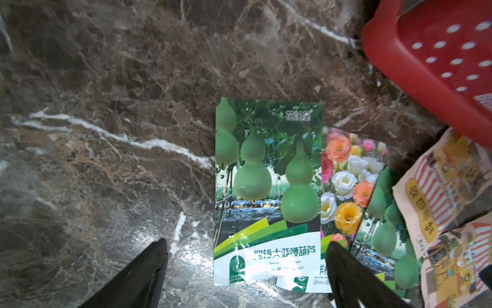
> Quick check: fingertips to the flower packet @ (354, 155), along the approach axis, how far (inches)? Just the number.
4.7
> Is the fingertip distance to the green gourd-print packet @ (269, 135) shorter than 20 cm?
Yes.
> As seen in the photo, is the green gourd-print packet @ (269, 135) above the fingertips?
Yes.
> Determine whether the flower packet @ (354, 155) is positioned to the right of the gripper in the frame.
Yes.
